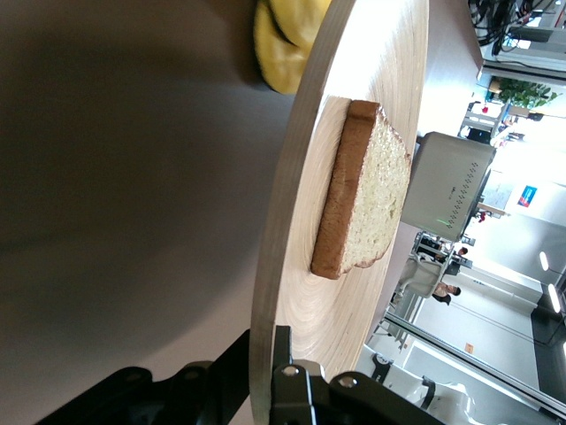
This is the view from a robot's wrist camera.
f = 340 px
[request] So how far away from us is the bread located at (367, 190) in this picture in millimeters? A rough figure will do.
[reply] 196 millimetres
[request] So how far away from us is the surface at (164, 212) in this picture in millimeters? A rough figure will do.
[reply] 247 millimetres
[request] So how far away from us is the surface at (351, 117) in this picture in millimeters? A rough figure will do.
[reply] 180 millimetres
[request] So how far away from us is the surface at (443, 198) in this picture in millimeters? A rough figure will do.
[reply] 831 millimetres
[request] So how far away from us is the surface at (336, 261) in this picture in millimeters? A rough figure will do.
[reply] 187 millimetres
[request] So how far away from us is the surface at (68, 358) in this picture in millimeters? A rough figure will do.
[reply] 225 millimetres
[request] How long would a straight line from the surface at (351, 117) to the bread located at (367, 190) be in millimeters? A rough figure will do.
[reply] 42 millimetres
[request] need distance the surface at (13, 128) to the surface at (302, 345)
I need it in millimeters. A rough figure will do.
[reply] 193 millimetres
